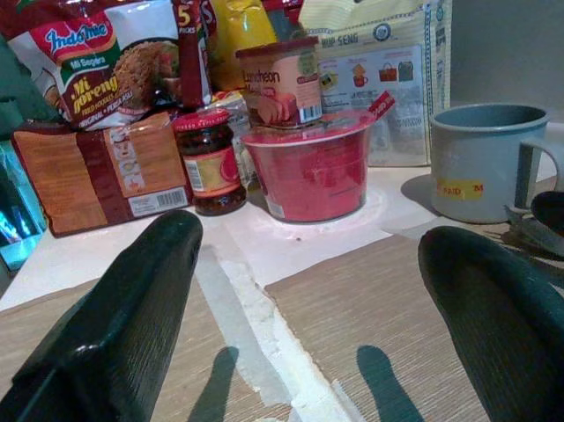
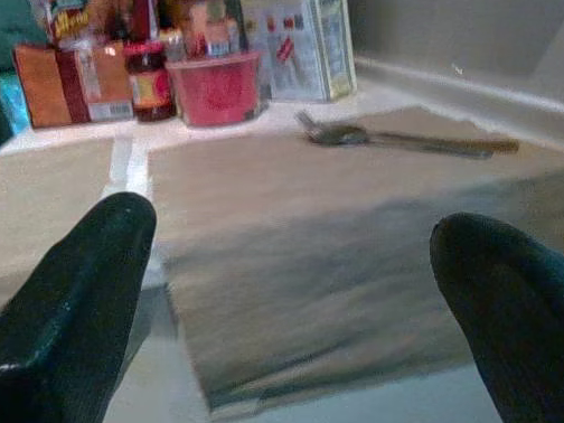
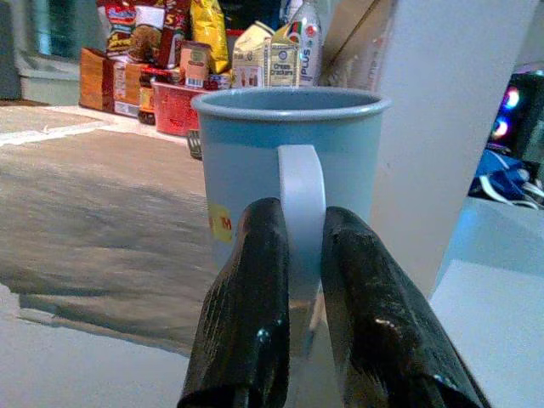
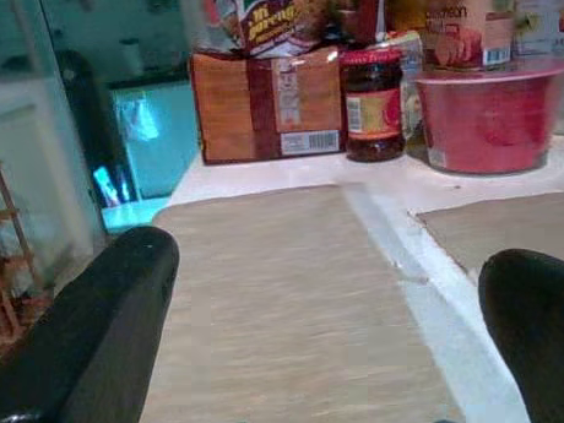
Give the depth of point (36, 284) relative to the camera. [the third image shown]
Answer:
14 inches
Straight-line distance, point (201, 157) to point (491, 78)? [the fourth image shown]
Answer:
12 inches
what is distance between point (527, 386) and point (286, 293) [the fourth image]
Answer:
8 inches
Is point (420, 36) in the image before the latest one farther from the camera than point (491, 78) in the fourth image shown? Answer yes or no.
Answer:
No
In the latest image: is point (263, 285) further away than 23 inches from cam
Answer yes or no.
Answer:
No
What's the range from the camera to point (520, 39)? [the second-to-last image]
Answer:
9 inches
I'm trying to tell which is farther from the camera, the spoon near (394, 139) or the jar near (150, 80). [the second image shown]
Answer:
The jar
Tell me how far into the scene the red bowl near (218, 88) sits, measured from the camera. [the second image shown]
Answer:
22 inches
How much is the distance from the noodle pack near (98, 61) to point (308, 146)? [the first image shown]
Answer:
9 inches
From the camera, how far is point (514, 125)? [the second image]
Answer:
17 inches
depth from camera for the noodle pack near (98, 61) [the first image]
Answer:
14 inches
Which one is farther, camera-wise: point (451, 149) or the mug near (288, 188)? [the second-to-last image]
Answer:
Point (451, 149)
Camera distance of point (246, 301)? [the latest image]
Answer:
11 inches
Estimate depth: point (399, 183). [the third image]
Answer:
11 inches
